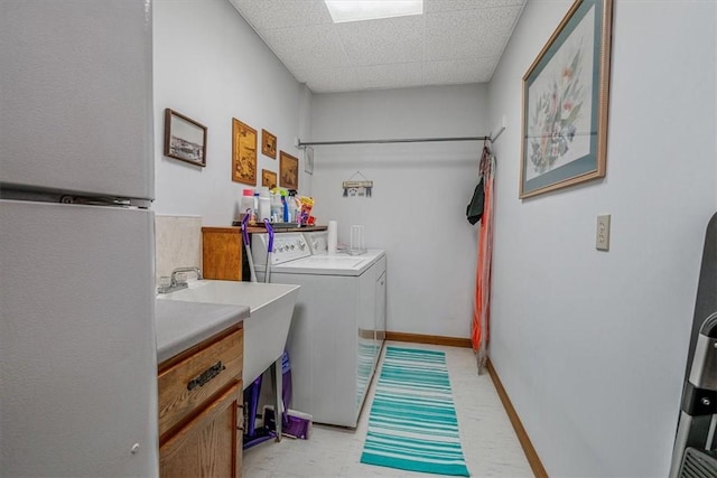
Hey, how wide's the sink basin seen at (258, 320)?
About 0.47 metres.
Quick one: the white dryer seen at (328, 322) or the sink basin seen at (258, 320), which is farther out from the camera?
The white dryer lies farther out.
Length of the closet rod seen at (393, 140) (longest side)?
Roughly 1.77 metres at its longest.
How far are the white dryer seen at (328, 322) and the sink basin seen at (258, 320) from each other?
The distance is about 0.59 metres.
